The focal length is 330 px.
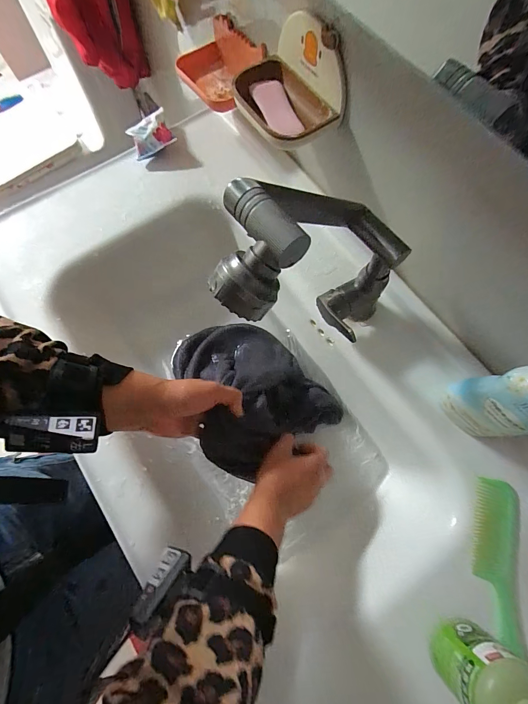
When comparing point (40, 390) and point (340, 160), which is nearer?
point (40, 390)

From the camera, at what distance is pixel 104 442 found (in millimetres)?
419

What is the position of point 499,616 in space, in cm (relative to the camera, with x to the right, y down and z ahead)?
(25.4, 28.8, 35.5)

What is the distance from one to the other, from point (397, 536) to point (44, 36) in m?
2.04

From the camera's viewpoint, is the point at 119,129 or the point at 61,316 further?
the point at 119,129

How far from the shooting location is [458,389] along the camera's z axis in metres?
0.40

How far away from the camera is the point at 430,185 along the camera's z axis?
0.54 meters

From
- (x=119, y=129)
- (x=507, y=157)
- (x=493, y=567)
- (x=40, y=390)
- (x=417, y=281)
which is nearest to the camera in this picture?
(x=40, y=390)

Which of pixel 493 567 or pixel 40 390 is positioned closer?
pixel 40 390

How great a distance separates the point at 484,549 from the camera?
39.1 cm

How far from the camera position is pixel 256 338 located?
566mm

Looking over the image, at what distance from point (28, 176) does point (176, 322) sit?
3.235 ft

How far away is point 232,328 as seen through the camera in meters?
0.58

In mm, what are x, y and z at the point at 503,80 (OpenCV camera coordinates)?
(281, -318, 401)

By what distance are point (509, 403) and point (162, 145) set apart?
608mm

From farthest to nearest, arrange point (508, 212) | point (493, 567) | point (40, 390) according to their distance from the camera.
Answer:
point (508, 212)
point (493, 567)
point (40, 390)

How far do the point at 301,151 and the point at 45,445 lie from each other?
1.652ft

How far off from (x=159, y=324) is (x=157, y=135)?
313mm

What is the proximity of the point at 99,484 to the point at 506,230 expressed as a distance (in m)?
0.74

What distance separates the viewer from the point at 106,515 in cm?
38.6

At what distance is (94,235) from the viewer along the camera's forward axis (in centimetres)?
51.9

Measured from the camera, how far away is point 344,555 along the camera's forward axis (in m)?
0.45

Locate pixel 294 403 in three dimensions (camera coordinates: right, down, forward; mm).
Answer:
(49, 86, 540)
